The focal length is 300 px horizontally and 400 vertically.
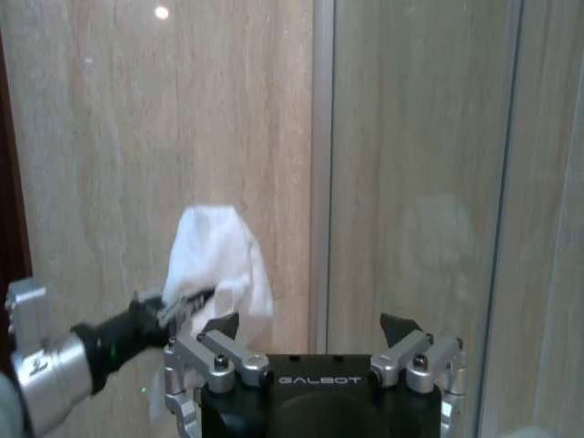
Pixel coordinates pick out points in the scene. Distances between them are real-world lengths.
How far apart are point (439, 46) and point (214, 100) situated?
369 mm

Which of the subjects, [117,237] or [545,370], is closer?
[545,370]

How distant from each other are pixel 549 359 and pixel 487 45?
0.713 ft

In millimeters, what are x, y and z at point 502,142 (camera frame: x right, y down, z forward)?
(190, -54, 269)

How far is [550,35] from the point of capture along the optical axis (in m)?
0.237

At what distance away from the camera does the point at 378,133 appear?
44.8 centimetres

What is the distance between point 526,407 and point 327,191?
40.3cm

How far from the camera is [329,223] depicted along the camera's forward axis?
606 mm

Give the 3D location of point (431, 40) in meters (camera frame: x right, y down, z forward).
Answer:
(0.160, -0.158, 0.344)

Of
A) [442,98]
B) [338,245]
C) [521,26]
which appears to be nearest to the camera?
[521,26]

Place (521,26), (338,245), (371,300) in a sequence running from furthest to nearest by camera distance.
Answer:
(338,245) → (371,300) → (521,26)

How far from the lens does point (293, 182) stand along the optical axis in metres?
0.610

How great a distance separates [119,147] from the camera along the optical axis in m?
0.500

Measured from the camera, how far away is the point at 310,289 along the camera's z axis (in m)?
0.647

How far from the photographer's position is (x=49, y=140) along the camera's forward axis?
46.7cm

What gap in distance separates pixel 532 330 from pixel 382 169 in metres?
0.240

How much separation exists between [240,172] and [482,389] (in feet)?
1.470

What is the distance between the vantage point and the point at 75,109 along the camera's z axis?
472mm

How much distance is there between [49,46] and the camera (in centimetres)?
45.0

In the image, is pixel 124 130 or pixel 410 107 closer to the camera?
pixel 410 107

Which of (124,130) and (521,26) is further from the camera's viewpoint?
(124,130)

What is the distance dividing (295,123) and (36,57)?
0.417 meters

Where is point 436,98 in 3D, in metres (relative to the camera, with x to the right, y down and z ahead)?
(0.165, -0.107, 0.341)
